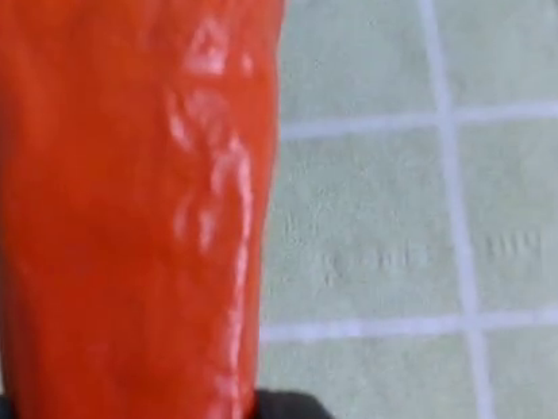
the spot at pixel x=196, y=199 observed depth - 3.9 in
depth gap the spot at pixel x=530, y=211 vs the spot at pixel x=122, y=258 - 5.2 in
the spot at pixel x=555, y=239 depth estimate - 9.0 in
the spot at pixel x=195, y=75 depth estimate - 3.8 in
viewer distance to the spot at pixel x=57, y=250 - 3.8 in
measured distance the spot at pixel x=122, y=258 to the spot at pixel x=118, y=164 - 0.3 in
